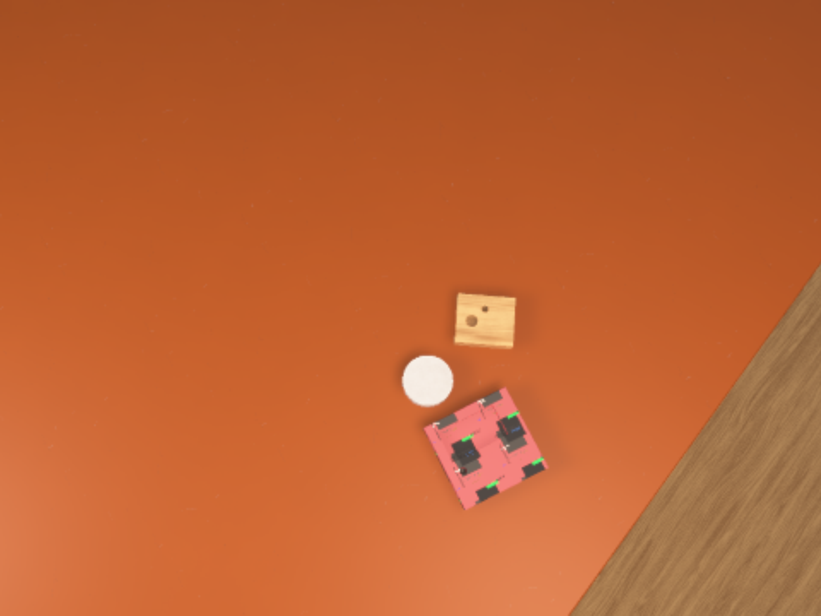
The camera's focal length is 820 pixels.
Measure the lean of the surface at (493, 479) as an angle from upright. 90 degrees.
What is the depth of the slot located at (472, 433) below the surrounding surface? 0.6 centimetres.
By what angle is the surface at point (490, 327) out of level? 0 degrees.
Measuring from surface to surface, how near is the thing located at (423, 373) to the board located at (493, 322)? 2.4 centimetres.
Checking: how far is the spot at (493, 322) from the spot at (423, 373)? 9.3 centimetres.
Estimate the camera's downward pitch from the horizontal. 76 degrees.
